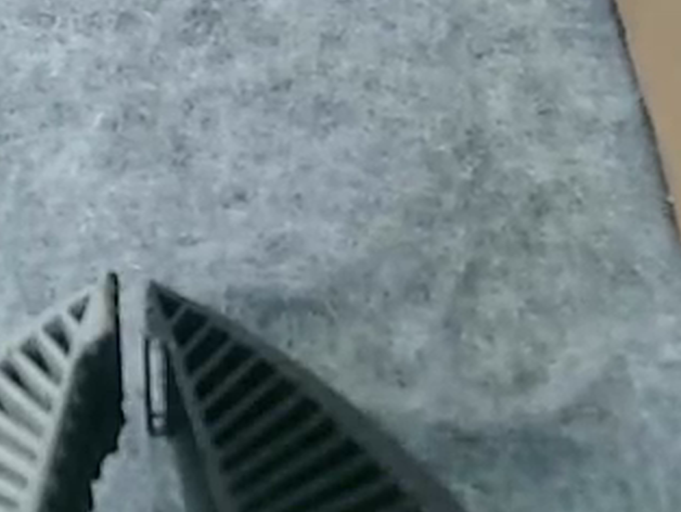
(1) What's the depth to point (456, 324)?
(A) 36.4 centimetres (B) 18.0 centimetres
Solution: B
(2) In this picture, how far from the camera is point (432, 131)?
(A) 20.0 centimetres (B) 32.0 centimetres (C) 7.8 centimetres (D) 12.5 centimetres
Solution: A
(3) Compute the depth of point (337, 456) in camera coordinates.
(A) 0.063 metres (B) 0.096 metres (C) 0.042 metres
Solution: B
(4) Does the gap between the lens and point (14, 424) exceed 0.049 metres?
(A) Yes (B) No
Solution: A
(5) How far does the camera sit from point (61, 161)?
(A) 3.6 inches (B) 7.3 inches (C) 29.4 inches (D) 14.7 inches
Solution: B
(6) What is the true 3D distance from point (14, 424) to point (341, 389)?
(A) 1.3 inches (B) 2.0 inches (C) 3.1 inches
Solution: C
